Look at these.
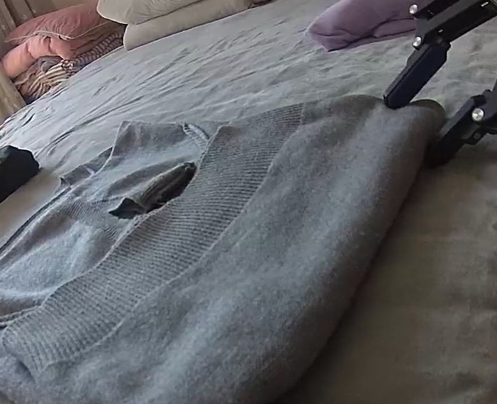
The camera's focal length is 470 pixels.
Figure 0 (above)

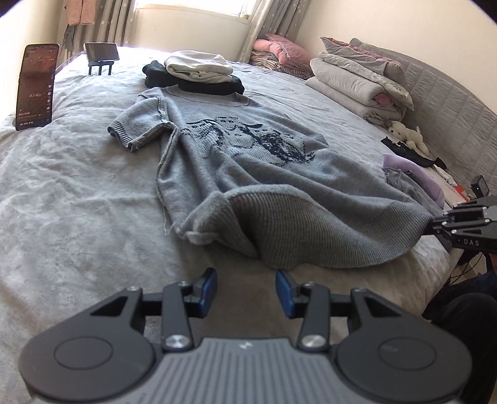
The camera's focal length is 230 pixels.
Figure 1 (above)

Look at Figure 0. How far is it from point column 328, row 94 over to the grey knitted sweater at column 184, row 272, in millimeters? 256 mm.
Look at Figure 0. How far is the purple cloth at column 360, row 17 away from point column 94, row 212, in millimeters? 416 mm.
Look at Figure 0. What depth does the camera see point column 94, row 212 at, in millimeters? 356 mm.
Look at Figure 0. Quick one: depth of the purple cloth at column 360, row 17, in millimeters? 560 mm.
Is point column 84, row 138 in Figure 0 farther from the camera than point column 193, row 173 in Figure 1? Yes.
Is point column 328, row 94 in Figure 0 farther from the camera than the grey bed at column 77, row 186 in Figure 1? Yes.
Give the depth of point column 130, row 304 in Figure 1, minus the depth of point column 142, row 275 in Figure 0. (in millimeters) -165 mm.
